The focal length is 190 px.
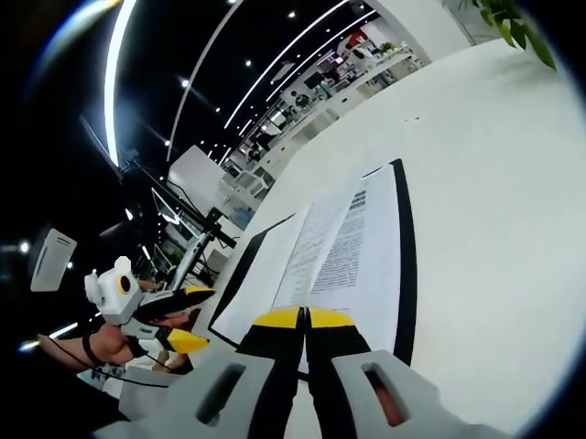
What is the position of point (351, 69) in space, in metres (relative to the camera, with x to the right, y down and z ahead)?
(1.151, -3.505, 3.266)

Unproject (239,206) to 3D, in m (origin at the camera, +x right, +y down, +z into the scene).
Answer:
(-1.369, -0.393, 4.186)

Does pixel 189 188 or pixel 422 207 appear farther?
pixel 189 188

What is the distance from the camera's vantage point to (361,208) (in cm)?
26.7

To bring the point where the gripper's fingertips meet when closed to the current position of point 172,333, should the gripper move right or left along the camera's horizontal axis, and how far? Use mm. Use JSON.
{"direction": "left", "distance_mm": 155}

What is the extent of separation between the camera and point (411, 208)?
200mm

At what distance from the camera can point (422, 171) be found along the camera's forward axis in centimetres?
22.1

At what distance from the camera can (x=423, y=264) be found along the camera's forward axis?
0.148 meters

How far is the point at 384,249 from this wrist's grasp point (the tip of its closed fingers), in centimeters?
11.0

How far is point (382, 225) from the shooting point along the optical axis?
21.3cm

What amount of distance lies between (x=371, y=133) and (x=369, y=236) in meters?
0.361

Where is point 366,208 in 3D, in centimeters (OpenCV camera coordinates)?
(9.2, -2.0, 25.8)

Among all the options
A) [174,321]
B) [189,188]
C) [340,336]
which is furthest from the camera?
[189,188]

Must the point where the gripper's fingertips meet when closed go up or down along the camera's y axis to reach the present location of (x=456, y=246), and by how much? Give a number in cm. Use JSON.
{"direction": "up", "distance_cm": 4.2}

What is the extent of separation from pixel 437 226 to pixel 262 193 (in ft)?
11.437

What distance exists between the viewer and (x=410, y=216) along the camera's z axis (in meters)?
0.194

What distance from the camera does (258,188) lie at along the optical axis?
3.408 meters

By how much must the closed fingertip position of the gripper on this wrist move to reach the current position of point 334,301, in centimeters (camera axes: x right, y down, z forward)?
(3.2, 2.0, 6.4)

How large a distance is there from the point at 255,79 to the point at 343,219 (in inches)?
220.12

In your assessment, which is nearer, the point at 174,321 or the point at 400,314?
the point at 400,314

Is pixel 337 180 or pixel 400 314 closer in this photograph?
pixel 400 314

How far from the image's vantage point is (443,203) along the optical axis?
16.6 cm

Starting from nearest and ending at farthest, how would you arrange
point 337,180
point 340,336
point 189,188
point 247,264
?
point 340,336 < point 337,180 < point 247,264 < point 189,188

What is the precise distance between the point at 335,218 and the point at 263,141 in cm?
490.7

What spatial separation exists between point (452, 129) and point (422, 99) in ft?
0.762

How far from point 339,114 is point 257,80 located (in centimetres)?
369.9

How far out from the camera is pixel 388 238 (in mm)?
193
